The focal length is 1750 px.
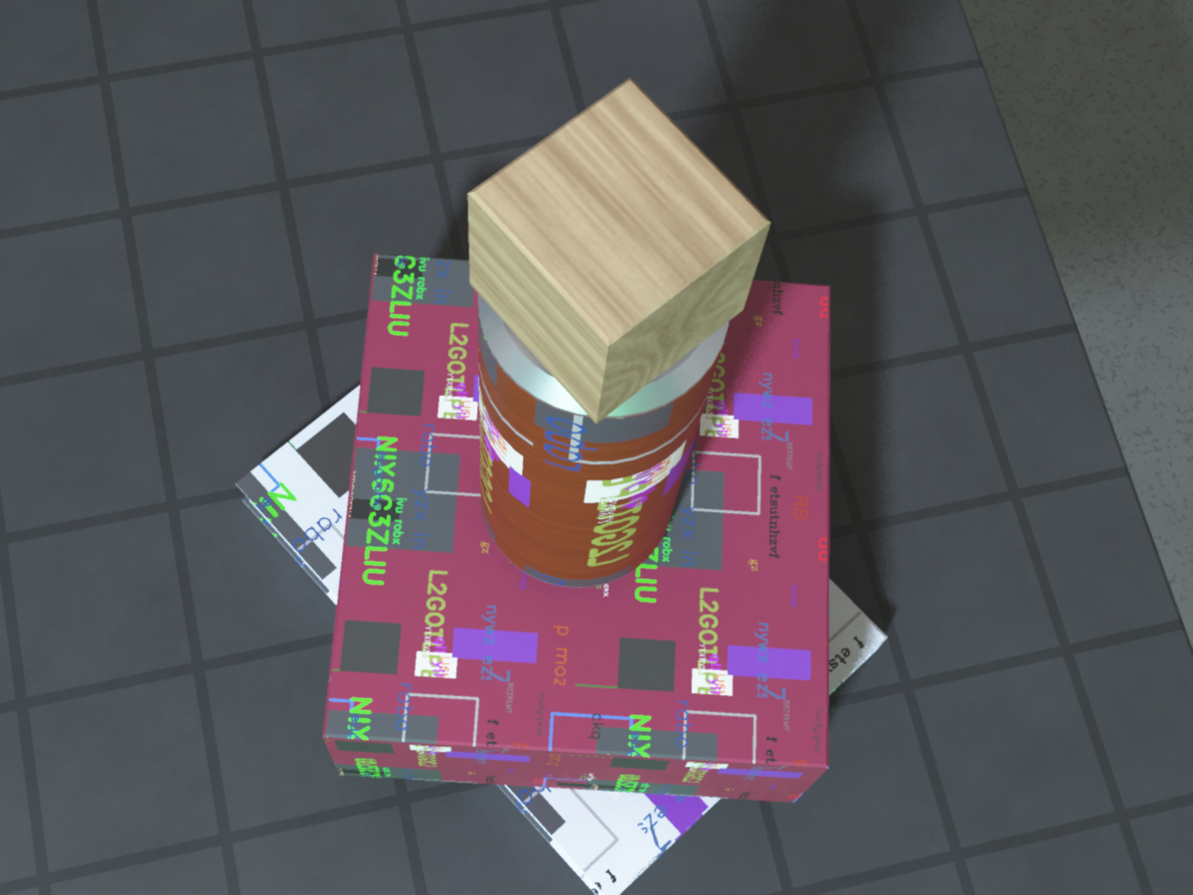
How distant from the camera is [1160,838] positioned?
1.767 ft

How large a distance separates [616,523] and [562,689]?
2.55 inches

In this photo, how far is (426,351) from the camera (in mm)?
501

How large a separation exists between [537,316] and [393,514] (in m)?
0.158

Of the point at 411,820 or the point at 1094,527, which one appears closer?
the point at 411,820

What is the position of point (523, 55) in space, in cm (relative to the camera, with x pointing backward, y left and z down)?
(-62.5, 2.6, -14.0)

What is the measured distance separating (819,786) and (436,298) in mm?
189

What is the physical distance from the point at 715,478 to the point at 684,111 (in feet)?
0.592

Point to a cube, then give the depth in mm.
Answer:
[613,248], 321 mm

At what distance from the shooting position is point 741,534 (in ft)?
1.598

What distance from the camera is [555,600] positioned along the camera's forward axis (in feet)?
1.566

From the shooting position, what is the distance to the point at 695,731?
46.7 centimetres

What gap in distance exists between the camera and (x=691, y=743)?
46.6 centimetres

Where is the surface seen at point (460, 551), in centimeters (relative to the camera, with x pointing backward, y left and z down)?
(-48.1, 3.7, 2.9)

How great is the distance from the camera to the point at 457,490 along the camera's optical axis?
487 mm

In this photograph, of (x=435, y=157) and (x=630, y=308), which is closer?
(x=630, y=308)

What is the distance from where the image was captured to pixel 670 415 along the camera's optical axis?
0.368 meters

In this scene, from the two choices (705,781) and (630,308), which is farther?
(705,781)
